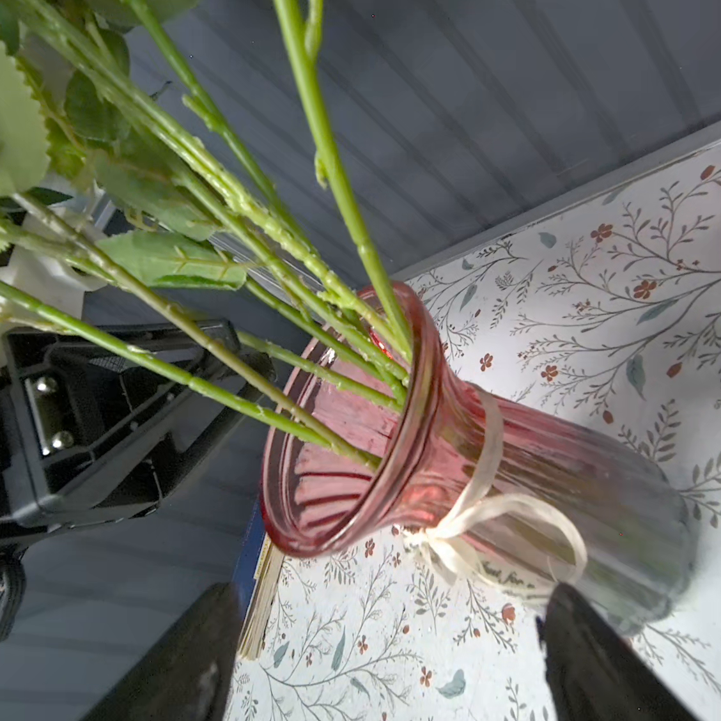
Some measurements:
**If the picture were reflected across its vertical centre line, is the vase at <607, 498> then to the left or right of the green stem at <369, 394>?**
left

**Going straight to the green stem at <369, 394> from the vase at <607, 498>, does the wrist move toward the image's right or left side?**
left

